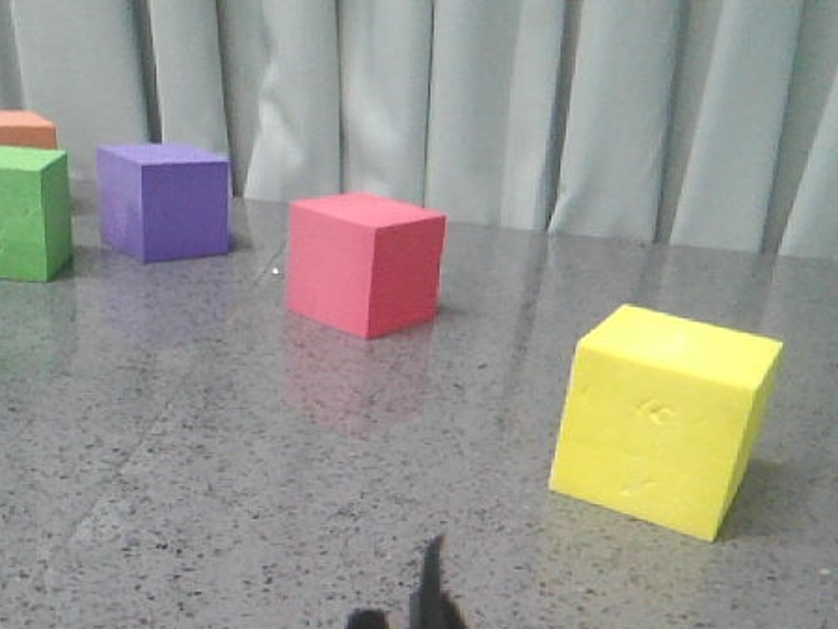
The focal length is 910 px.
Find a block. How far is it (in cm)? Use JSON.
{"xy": [669, 391], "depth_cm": 31.3}
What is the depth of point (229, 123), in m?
0.752
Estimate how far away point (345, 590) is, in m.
0.279
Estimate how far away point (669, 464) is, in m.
0.322
